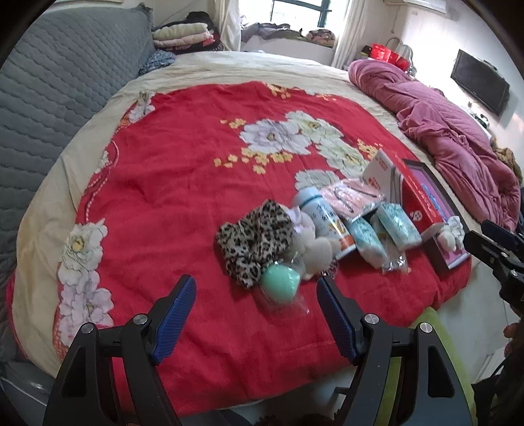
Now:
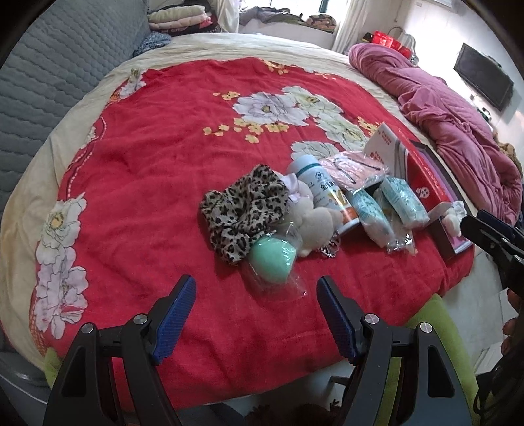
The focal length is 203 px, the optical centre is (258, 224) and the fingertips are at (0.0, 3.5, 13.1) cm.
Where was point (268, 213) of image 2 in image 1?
[276, 244]
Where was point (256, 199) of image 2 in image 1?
[265, 232]
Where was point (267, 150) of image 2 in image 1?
[273, 181]
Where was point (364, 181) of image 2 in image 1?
[361, 209]
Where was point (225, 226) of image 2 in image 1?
[239, 256]
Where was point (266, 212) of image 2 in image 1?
[274, 243]
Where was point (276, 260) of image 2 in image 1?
[283, 284]
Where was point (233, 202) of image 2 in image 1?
[245, 233]
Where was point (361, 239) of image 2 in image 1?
[358, 262]
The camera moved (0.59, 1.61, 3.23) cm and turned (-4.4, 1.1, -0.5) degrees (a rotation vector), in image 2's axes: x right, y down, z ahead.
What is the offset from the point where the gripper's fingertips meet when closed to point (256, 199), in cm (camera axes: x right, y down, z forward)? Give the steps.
In image 1: (265, 232)
Lens distortion: small
Without the rotation = (265, 232) rotated by (4.4, -1.1, 0.5) degrees = (261, 216)
Disparity in y = 216 - 199 = 17 px
Pixels from centre = 216 - 224 = -8 px
Depth = (focal length * move down - pixels from centre * move ahead) / disparity = (203 * 1.61 - (-8) * 3.23) / 17 = (326.83 - (-25.84)) / 17 = 352.67 / 17 = 20.7 cm
Right of the camera = (x - centre x) * depth / focal length = (256 - 258) * 20.7 / 203 = -0.2 cm
Down from the camera = (y - centre y) * depth / focal length = (199 - 224) * 20.7 / 203 = -2.5 cm
From the fingertips = (right, down, depth) - fingertips = (-0.2, -2.5, 20.7) - (0.0, 3.5, 13.1) = (-0.2, -6.0, 7.6) cm
Between the fingers? no
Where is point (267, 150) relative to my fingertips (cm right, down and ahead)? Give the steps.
In image 1: (273, 181)
Lens distortion: too large to triangulate
Estimated depth ~ 29.8 cm
Right of the camera ~ 1.3 cm
Down from the camera ~ -11.5 cm
From the fingertips = (right, down, depth) - fingertips = (1.3, -11.5, 29.8) - (0.0, 3.5, 13.1) = (1.3, -15.0, 16.7) cm
Between the fingers? no
